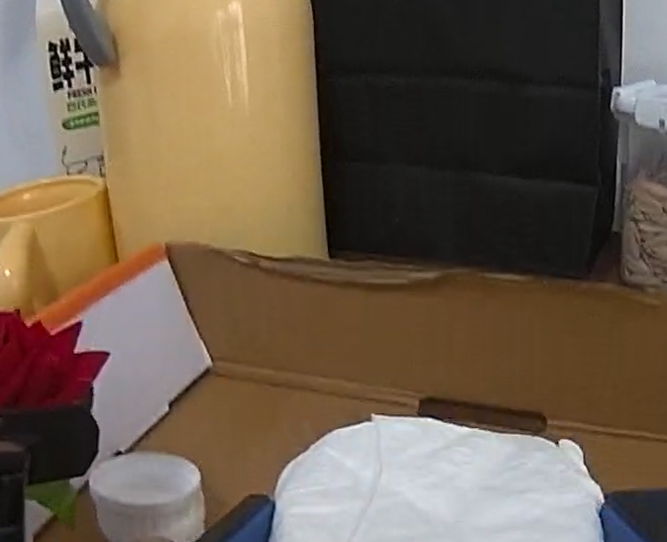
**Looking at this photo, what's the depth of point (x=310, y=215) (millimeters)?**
~463 millimeters.

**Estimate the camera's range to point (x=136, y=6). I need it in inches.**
~15.2 inches.

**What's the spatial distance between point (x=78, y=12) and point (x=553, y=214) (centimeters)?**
~31.5 centimeters.

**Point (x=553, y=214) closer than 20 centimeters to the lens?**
No.

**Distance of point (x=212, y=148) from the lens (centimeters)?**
~41.2 centimeters.

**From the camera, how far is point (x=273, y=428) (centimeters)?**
~32.9 centimeters.

